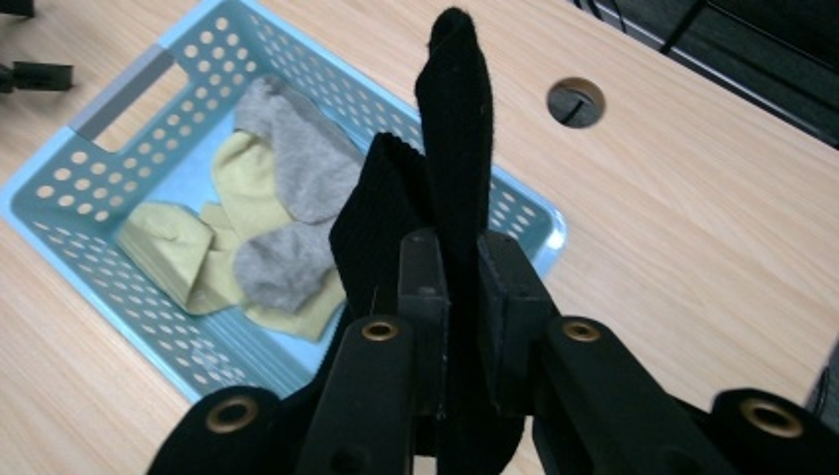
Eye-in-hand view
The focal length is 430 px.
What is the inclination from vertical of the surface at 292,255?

about 64°

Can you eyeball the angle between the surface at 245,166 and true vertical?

about 87°

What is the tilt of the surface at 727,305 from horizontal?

about 0°

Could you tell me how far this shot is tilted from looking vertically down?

about 15°

